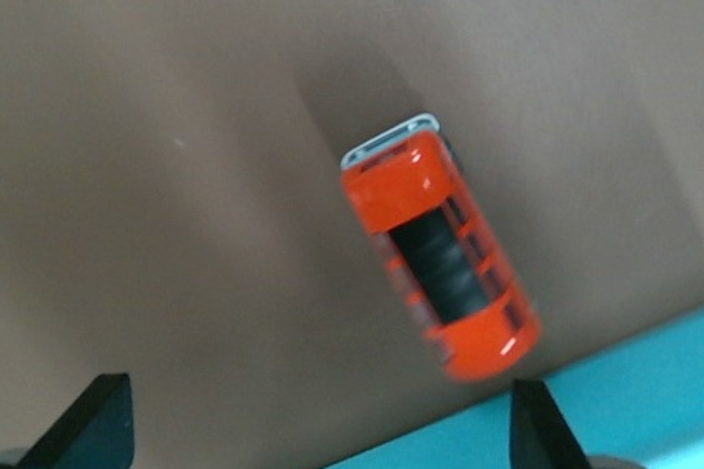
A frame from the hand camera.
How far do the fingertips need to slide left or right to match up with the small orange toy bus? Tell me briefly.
About 2 inches to the right, I think.

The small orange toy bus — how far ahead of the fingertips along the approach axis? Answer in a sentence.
I'd say 4 inches.

